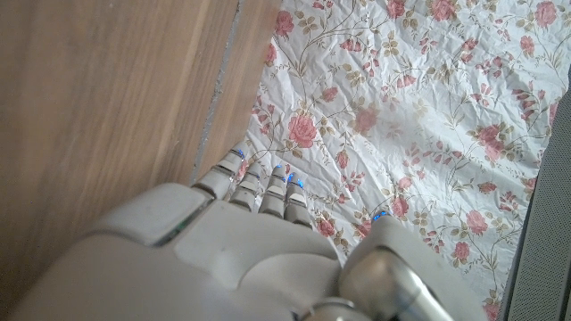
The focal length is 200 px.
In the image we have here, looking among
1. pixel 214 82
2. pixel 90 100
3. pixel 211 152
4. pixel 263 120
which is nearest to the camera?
pixel 90 100

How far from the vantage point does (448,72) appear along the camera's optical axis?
539 mm

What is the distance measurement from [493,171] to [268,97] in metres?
0.652

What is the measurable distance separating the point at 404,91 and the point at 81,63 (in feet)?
2.044

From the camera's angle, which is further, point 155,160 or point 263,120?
point 263,120

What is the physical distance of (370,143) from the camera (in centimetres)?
54.8

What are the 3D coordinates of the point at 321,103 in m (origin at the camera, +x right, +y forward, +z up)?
(0.089, 0.541, 0.160)

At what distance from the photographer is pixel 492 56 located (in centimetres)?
53.0

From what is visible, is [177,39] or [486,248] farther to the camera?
[486,248]

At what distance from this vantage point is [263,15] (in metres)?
0.391

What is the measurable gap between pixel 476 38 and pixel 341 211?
553mm

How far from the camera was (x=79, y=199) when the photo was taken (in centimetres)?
11.2

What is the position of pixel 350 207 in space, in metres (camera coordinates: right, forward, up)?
(0.165, 0.538, -0.099)

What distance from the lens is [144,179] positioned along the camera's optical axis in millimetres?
163

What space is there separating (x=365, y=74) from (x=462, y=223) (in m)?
0.466

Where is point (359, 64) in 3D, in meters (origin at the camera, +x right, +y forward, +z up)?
(0.188, 0.528, 0.252)

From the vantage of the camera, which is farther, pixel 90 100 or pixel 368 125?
pixel 368 125

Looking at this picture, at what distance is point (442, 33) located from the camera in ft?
1.731

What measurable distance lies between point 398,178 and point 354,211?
148 millimetres

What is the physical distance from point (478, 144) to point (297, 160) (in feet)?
1.685

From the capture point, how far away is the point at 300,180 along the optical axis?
0.534 meters

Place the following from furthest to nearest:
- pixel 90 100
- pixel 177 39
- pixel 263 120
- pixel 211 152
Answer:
pixel 263 120 > pixel 211 152 > pixel 177 39 > pixel 90 100

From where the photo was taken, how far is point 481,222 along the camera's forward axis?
56.0 cm
